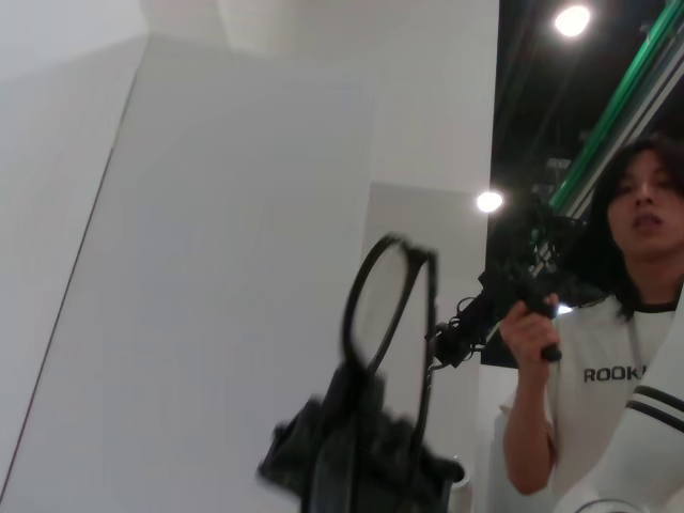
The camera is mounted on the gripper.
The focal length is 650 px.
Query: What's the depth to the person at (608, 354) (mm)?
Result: 1015 millimeters.
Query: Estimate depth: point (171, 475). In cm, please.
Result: 78.4 centimeters, roughly.
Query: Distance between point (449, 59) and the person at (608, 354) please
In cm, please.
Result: Somewhere around 150.1 centimeters.
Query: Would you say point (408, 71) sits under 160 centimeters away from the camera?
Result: no
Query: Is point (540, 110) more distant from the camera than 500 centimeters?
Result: no
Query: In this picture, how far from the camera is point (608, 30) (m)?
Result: Maybe 3.223 meters.
